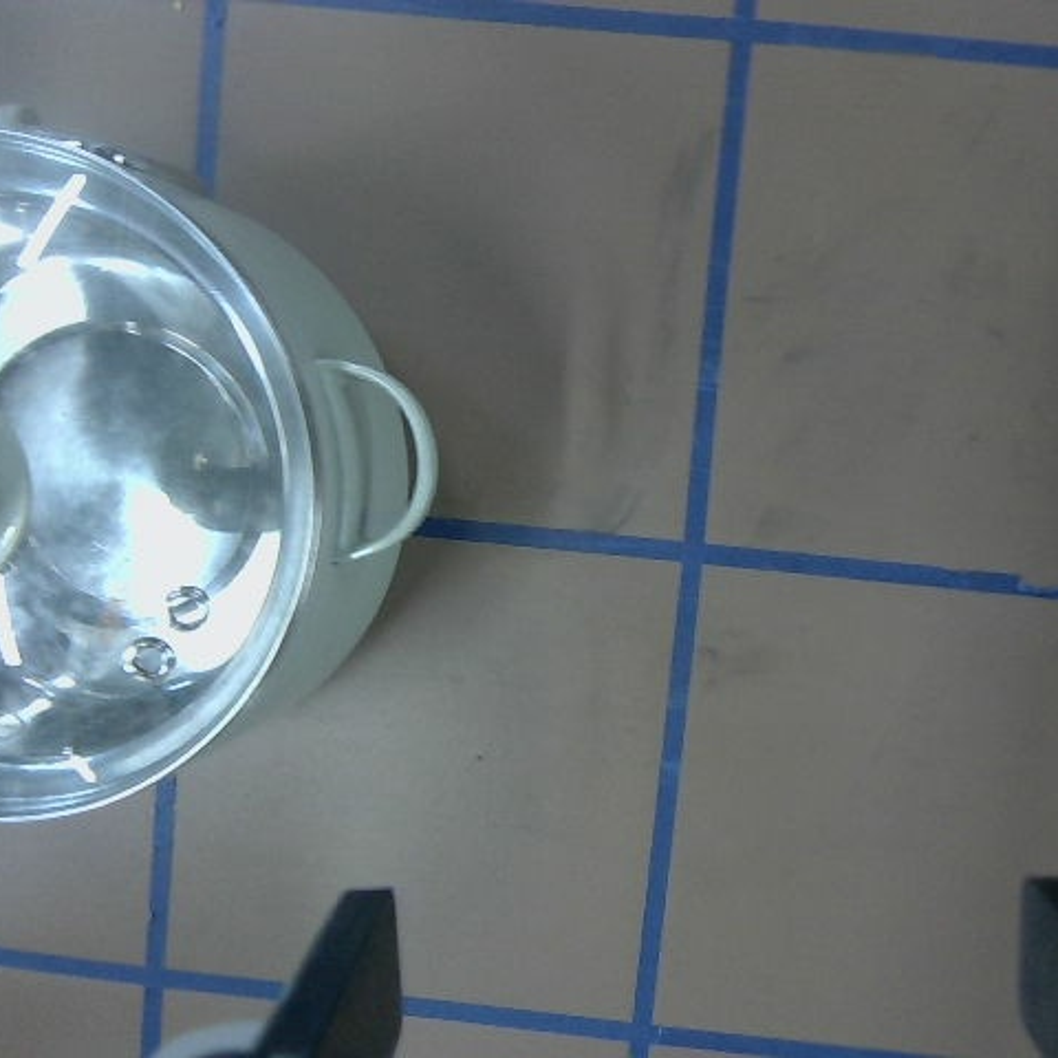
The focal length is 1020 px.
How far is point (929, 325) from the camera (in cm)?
46.7
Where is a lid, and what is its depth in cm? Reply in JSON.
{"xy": [87, 655], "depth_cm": 43.1}
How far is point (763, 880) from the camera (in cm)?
49.2
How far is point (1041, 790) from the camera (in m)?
0.484
